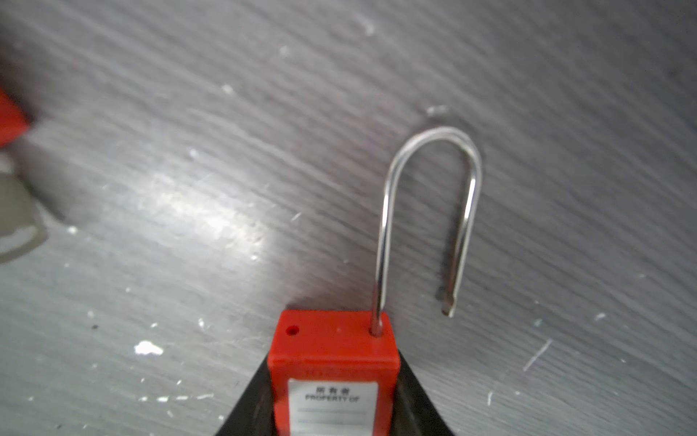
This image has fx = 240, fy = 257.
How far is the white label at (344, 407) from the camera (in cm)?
7.5
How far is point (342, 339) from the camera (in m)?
0.077
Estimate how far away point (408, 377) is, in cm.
7.5
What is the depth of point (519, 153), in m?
0.068
